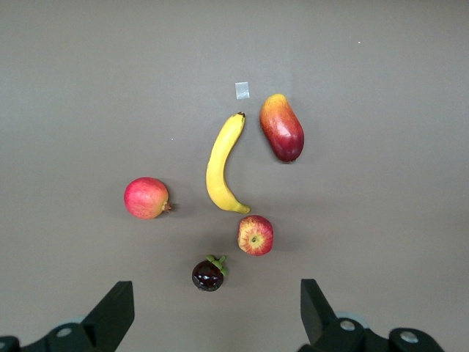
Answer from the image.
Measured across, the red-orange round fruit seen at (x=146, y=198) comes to 0.077 meters.
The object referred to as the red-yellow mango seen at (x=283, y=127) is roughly 0.116 meters long.
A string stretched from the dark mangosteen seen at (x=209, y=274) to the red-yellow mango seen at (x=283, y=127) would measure 0.301 meters.
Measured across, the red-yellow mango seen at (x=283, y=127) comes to 0.062 meters.
